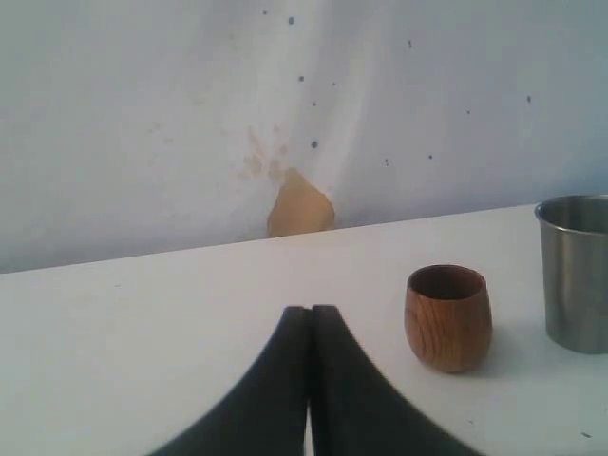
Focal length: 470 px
### Rotate this picture by 180°. Which side is the wooden cup on relative to the steel tumbler, right or left?
right

### Which side of the steel tumbler, left or right in the camera view, faces away from the wooden cup?
right

